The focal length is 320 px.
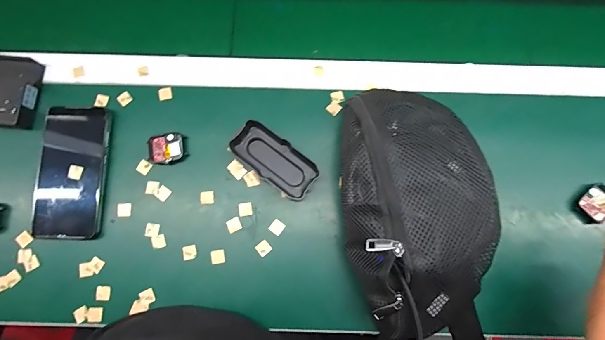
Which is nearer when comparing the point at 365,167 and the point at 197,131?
the point at 365,167

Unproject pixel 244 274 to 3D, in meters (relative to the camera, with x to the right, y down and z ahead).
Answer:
(-0.070, 0.126, 0.392)

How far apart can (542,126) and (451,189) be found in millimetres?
217

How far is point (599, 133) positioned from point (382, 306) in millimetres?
361

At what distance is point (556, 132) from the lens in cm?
42.4

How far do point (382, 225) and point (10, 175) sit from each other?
0.459 metres

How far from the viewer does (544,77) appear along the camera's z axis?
0.431m

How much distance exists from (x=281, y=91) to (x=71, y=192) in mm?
289

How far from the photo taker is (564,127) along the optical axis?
1.387 ft

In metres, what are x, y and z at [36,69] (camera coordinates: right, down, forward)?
(-0.351, -0.133, 0.428)

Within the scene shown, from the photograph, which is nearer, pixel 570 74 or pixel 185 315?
pixel 185 315

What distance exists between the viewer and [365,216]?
0.333m

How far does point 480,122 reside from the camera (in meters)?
0.432

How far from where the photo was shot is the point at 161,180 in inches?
16.02

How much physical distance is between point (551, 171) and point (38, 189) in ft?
2.115

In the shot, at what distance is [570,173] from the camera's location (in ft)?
1.364

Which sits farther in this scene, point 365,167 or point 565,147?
point 565,147

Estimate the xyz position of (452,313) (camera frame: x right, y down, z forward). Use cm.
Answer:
(15.7, 15.1, 34.0)

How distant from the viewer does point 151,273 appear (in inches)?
15.31

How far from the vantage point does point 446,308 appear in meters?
0.332

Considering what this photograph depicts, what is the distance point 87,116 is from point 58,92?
5.8 centimetres

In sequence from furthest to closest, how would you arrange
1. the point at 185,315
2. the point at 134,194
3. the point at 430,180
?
1. the point at 134,194
2. the point at 185,315
3. the point at 430,180

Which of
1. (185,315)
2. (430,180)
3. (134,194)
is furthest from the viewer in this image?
(134,194)
